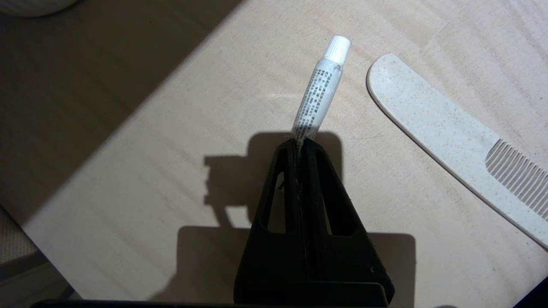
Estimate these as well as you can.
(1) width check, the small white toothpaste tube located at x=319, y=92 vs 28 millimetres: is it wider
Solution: no
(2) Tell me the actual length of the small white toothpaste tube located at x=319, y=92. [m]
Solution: 0.050
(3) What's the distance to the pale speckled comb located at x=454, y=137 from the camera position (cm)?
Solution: 12.2
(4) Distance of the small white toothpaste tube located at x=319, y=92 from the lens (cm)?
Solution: 12.0
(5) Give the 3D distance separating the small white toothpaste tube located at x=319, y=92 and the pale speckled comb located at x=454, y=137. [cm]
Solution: 6.3
